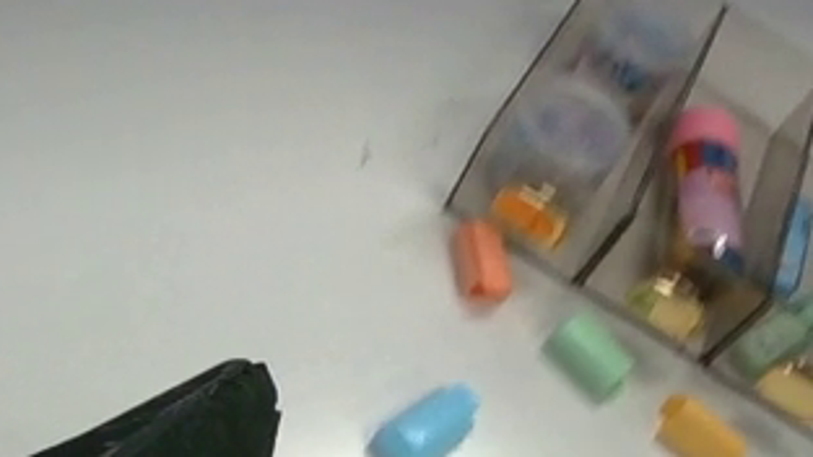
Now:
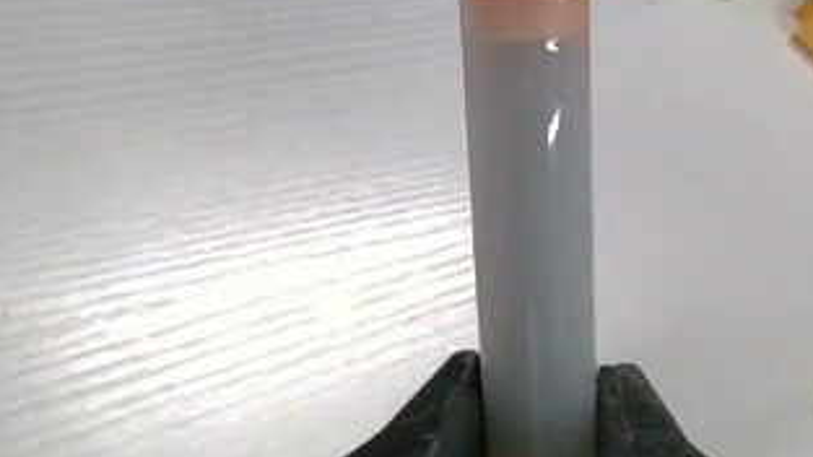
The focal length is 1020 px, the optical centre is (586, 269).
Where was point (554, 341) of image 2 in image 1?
moved
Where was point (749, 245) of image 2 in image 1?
out of view
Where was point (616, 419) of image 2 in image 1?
on the gripper
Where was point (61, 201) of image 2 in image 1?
out of view
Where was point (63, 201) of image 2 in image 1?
out of view
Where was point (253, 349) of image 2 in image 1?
out of view
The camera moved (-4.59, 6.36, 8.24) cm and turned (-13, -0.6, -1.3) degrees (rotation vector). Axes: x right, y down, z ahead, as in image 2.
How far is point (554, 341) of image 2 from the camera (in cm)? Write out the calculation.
In image 1: it moved, so can't triangulate
Estimated depth ≈ 11.7 cm
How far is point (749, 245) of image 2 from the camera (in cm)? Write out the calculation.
In image 1: out of view, so can't triangulate
Estimated depth ≈ 36.3 cm
